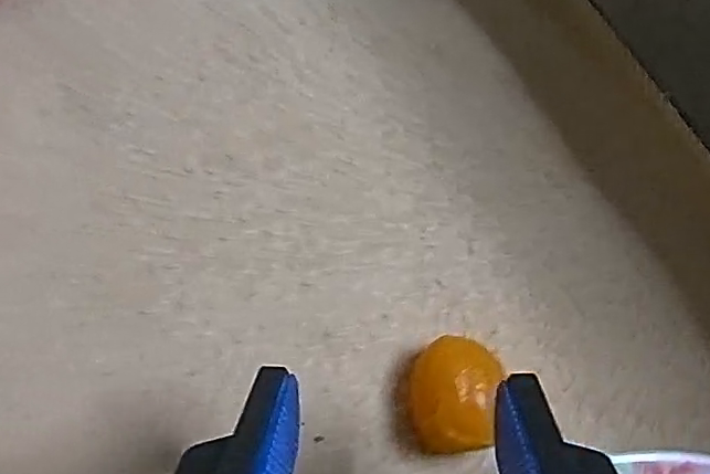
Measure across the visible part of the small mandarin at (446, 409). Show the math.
Real span ≈ 2.9 cm
Edge pixels: (438, 456), (459, 336)
Span in pixels = √((459 − 438)² + (456 − 336)²) = 122 px
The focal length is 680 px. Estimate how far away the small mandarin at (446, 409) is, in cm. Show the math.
Depth = focal length × real span / span in pixels = 680 × 2.9 / 122 = 16.2 cm
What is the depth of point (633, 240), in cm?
18.7
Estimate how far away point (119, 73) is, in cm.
18.1
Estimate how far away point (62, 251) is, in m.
0.162
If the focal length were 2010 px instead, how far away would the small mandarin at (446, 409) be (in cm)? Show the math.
Depth = focal length × real span / span in pixels = 2010 × 2.9 / 122 = 47.8 cm
